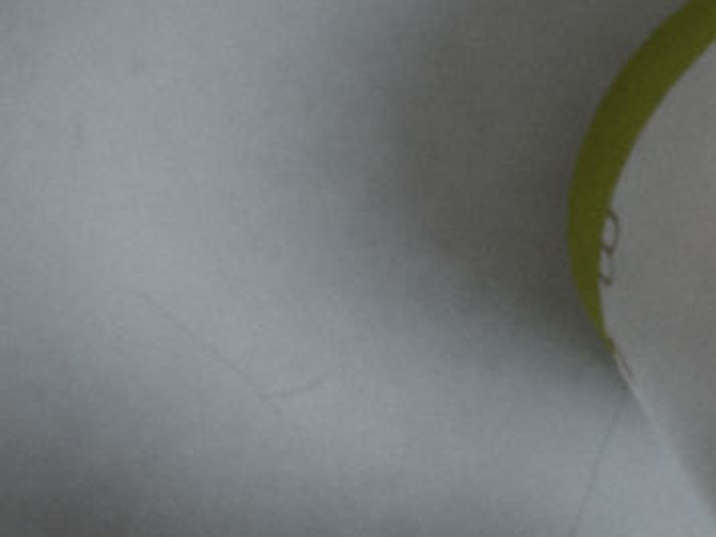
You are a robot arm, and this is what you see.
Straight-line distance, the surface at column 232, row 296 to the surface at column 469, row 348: 32 mm.
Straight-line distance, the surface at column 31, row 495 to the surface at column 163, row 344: 32 mm.
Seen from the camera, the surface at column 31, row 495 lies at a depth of 127 mm.
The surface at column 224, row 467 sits 126 mm from the camera.
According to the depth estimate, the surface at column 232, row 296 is 116 mm from the camera.
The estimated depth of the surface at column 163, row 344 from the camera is 118 mm.
